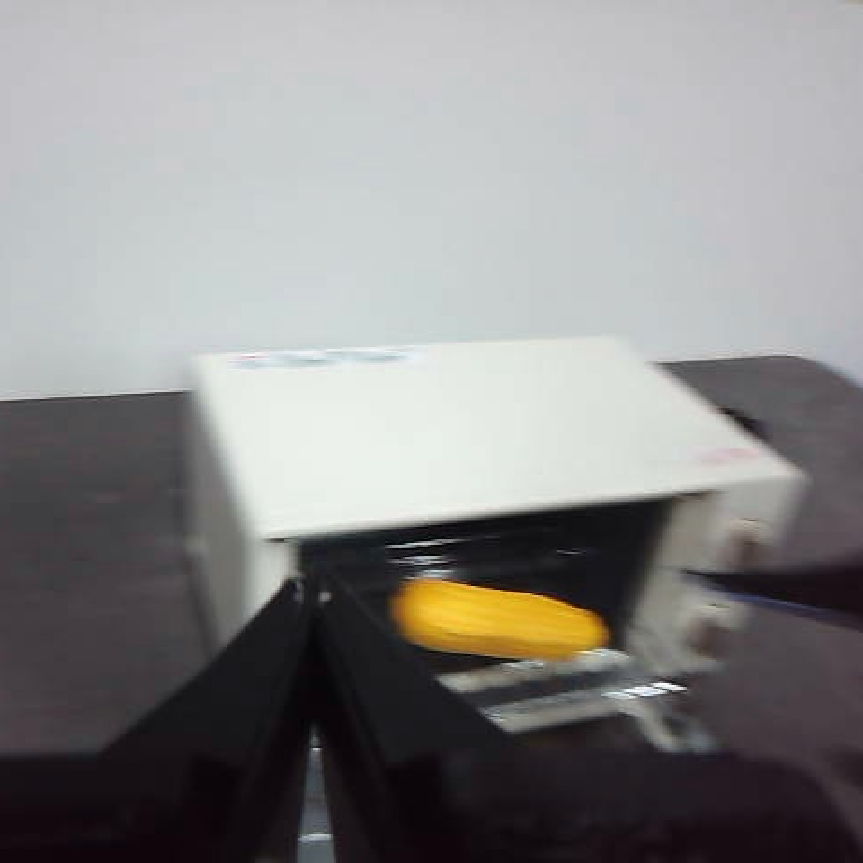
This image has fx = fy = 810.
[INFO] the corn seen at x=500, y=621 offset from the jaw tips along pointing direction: 33 centimetres
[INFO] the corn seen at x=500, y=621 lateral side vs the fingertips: right
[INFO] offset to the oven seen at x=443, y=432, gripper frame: 8 centimetres right / 11 centimetres down / 38 centimetres forward
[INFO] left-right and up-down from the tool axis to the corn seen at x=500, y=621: 12 centimetres right / 22 centimetres down
